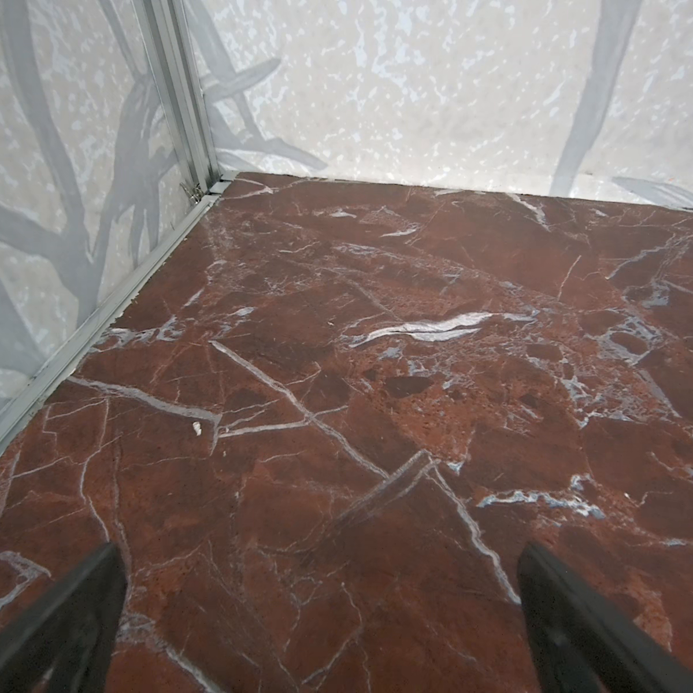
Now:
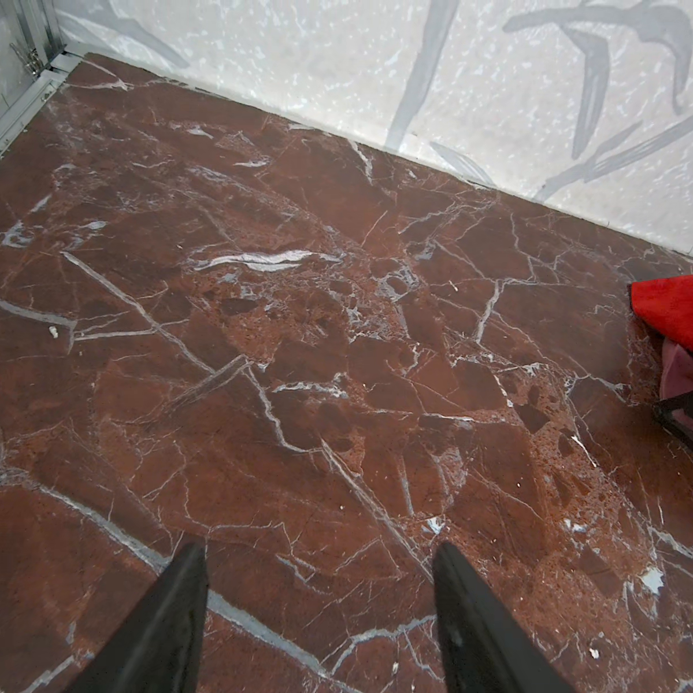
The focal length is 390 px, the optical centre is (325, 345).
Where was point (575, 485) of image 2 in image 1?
out of view
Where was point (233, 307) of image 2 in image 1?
[401, 388]
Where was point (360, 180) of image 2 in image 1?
[534, 228]
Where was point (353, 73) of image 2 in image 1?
[503, 125]
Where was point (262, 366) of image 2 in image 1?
[454, 467]
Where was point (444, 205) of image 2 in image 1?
[661, 239]
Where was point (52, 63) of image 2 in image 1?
[211, 189]
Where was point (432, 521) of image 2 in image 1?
out of view
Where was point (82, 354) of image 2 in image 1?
[226, 454]
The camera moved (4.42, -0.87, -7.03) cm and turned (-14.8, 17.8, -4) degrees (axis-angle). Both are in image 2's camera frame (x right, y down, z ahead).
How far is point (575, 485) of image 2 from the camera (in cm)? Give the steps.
Same point in image 1: out of view, so can't triangulate
Estimated depth ≈ 30.3 cm
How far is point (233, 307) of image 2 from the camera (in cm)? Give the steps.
Same point in image 1: (401, 388)
Lens distortion: small
Without the rotation = (401, 388) rotated by (14.8, -17.8, 4) degrees = (279, 287)
Shift in x = 279 - 233 = 46 px
Pixels from centre = 279 - 325 = -46 px
Depth = (focal length · move right - pixels from centre · move ahead) / shift = (390 · 4.42 - (-46) · (-7.03)) / 46 = (1723.8 - 323.38) / 46 = 1400.42 / 46 = 30.4 cm
